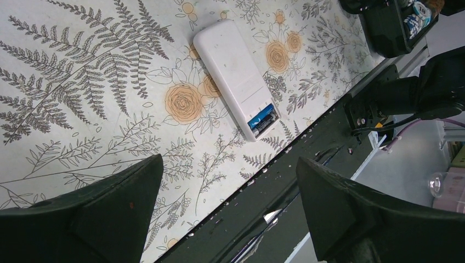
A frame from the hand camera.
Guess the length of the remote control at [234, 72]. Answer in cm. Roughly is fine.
13
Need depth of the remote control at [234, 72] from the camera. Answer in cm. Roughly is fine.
25
